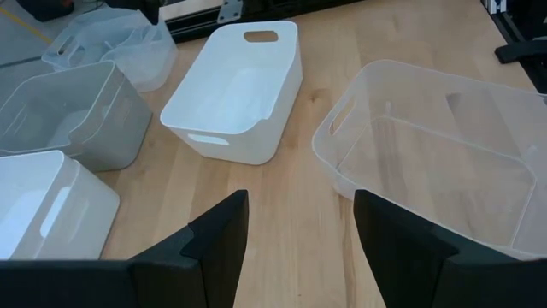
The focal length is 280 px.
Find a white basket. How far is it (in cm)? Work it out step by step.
Pixel: (226, 110)
Opposite edges: (209, 157), (259, 22)
Span in pixels = √((259 − 209)² + (157 − 22)²) = 144 px
Real span ≈ 21.1 cm
Depth = focal length × real span ÷ span in pixels = 280 × 21.1 ÷ 144 = 41.0 cm
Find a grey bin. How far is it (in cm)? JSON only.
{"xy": [74, 111], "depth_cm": 50.7}
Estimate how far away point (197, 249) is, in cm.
6.2
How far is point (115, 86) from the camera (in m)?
0.40
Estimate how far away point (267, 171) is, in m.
0.36
